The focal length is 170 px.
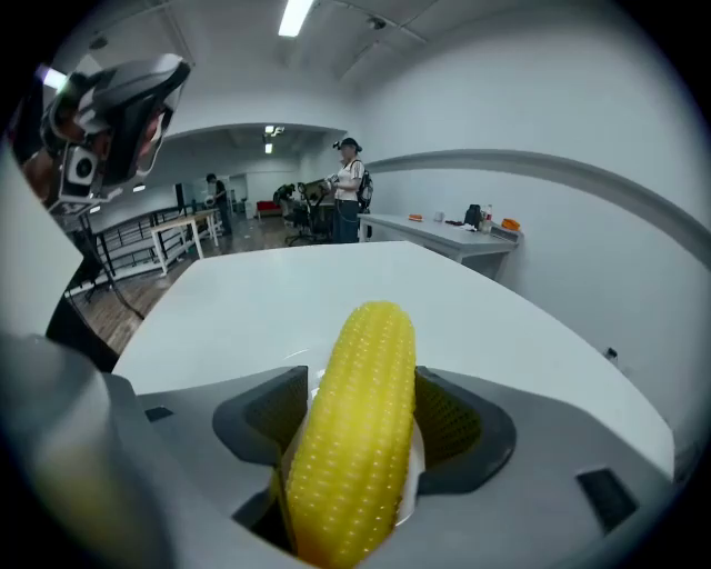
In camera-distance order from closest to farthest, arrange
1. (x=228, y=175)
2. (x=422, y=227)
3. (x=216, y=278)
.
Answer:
(x=216, y=278)
(x=422, y=227)
(x=228, y=175)

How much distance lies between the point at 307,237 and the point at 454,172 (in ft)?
8.384

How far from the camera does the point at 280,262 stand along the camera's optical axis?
0.355m

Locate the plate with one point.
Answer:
[419,462]

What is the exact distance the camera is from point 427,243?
0.866 meters

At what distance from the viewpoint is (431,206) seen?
6.044ft

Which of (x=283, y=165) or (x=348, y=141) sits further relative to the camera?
(x=283, y=165)

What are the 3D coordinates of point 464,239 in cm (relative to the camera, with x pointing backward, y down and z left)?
(-76.7, -23.5, -56.4)

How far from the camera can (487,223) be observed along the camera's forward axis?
45.65 inches

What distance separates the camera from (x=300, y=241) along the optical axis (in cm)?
317.4

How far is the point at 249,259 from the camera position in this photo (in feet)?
1.177

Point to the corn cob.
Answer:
(357,422)

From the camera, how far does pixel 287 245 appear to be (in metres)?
2.942

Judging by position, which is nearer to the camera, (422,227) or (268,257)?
(268,257)

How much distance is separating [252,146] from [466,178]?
277.42 inches

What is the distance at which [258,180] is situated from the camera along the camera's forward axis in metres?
5.138

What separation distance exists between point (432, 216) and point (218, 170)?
24.539 ft

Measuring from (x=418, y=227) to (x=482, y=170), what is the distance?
1.116m

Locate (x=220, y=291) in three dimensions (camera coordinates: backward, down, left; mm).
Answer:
(-246, 12, 236)
